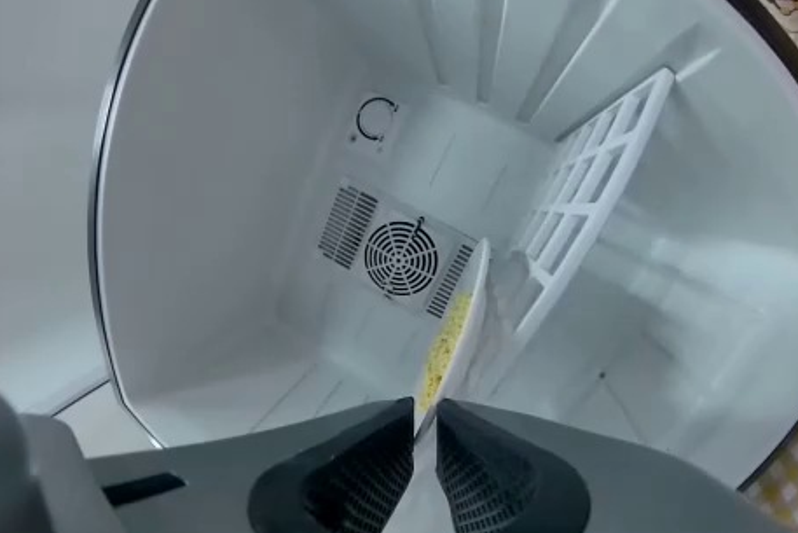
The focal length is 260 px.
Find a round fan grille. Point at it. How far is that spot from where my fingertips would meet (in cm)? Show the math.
Where the fingertips would meet: at (412, 398), depth ≈ 10.7 cm
Round fan grille: at (402, 259), depth ≈ 28.3 cm
Ahead = object depth - fingertip depth = 28.3 - 10.7 = 17.6 cm
Right of the fingertips ≈ -2.2 cm
Down from the fingertips ≈ -6.9 cm
Total distance = √(ahead² + right² + down²) = √(17.6² + (-2.2)² + (-6.9)²) = 19.0 cm
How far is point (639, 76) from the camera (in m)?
0.08
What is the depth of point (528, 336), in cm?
11.8
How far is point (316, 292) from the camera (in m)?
0.31
